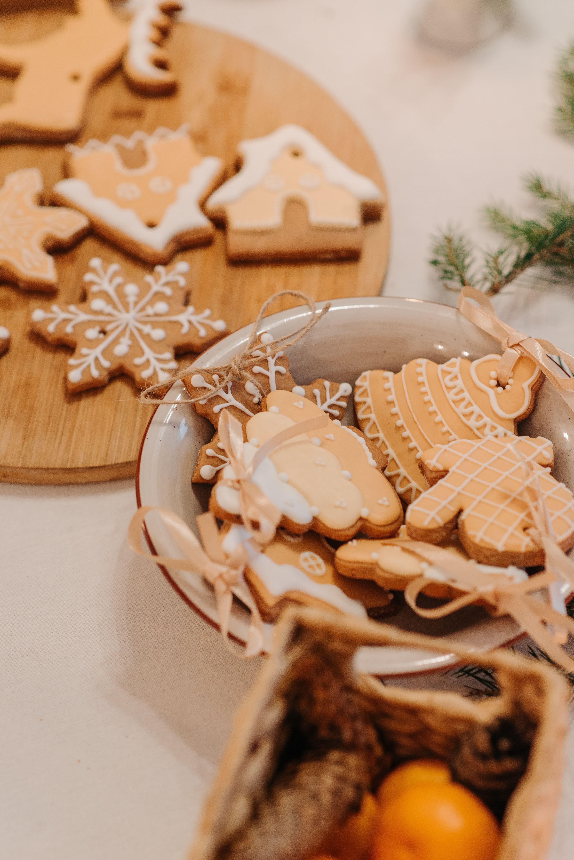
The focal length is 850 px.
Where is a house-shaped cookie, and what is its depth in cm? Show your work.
Location: (292, 200)
Edge pixels: (210, 197), (381, 205)
Size in the image = sqrt((381 - 210)^2 + (205 - 197)^2) = 171 px
True size ≈ 9.0 cm
Depth = focal length * true size / size in the image = 850 * 9.0 / 171 = 44.7 cm
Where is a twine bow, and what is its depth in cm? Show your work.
Location: (243, 357)
Edge pixels: (140, 402), (329, 303)
Size in the image = sqrt((329 - 140)^2 + (402 - 303)^2) = 213 px
True size ≈ 8.5 cm
Depth = focal length * true size / size in the image = 850 * 8.5 / 213 = 33.9 cm
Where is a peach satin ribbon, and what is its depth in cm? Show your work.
Location: (208, 568)
Edge pixels: (148, 506), (261, 650)
Size in the image = sqrt((261 - 148)^2 + (650 - 506)^2) = 183 px
True size ≈ 6.4 cm
Depth = focal length * true size / size in the image = 850 * 6.4 / 183 = 29.7 cm
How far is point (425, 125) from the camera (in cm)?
53.0
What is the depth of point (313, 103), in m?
0.50
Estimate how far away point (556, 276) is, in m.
0.46
